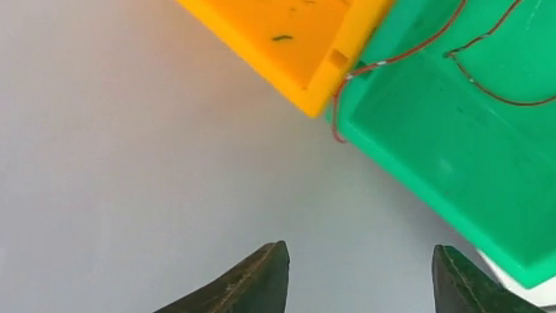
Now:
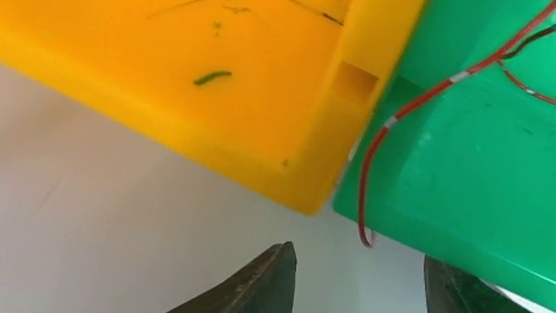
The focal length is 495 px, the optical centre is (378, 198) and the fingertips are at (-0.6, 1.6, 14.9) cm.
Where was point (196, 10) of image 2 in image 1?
out of view
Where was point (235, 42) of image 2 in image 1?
[300, 21]
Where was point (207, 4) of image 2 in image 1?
out of view
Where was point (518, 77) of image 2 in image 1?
[464, 68]
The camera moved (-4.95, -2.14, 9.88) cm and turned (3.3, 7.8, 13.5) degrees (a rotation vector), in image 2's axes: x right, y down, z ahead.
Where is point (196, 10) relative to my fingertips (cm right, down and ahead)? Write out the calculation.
In image 1: out of view, so can't triangulate
Estimated depth ≈ 13.1 cm
Right of the camera = (x − centre x) × depth ÷ focal length = (196 − 378) × 13.1 ÷ 495 = -4.8 cm
Down from the camera = (y − centre y) × depth ÷ focal length = (10 − 198) × 13.1 ÷ 495 = -5.0 cm
From the fingertips = (right, down, depth) − fingertips = (-4.8, -5.0, 13.1) − (-0.6, 1.6, 14.9) = (-4.2, -6.6, -1.8) cm
Between the fingers? no
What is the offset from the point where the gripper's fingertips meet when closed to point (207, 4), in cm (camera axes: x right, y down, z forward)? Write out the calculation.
In image 1: out of view, so can't triangulate
Estimated depth ≈ 13.6 cm
Right of the camera = (x − centre x) × depth ÷ focal length = (207 − 378) × 13.6 ÷ 495 = -4.7 cm
Down from the camera = (y − centre y) × depth ÷ focal length = (4 − 198) × 13.6 ÷ 495 = -5.3 cm
From the fingertips = (right, down, depth) − fingertips = (-4.7, -5.3, 13.6) − (-0.6, 1.6, 14.9) = (-4.1, -6.9, -1.3) cm
Between the fingers? no
